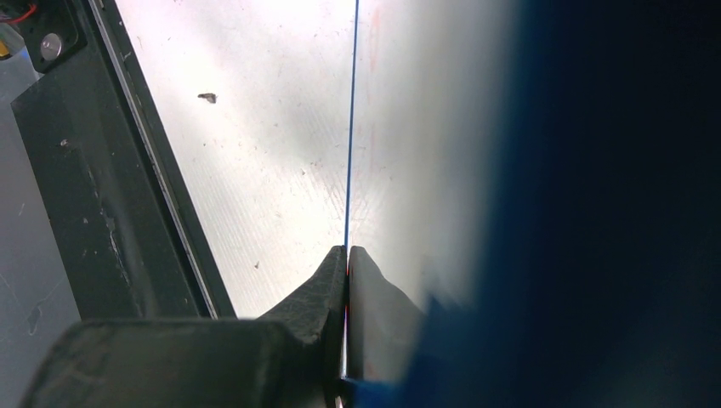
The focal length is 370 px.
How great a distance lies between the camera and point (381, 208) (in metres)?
0.29

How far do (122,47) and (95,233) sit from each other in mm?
192

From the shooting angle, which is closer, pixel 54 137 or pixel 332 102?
pixel 332 102

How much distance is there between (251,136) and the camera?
12.93 inches

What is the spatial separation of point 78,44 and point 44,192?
162 mm

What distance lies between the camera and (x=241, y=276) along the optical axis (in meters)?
0.33

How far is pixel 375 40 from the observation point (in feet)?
0.99

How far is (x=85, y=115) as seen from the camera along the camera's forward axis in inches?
15.02

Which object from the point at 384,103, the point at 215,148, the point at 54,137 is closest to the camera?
the point at 384,103

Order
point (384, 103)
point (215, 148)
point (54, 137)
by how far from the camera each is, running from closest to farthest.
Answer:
point (384, 103)
point (215, 148)
point (54, 137)

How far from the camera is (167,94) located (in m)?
0.36

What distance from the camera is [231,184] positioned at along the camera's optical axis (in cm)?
33.2

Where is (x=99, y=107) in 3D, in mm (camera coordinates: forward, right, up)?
(377, -268, 99)

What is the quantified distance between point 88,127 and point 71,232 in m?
0.11

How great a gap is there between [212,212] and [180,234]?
0.132 feet

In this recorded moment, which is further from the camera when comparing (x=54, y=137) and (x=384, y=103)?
(x=54, y=137)

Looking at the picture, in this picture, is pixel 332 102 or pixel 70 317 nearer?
pixel 332 102

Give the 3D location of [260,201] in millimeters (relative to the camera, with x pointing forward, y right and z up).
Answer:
(323, -85, 2)

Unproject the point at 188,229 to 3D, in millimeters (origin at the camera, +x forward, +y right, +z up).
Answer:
(343, -158, -24)

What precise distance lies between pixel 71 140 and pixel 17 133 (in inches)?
3.31

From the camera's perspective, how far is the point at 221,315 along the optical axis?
33.1cm

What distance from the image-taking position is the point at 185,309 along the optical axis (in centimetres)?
33.9

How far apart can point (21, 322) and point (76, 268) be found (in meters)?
0.10
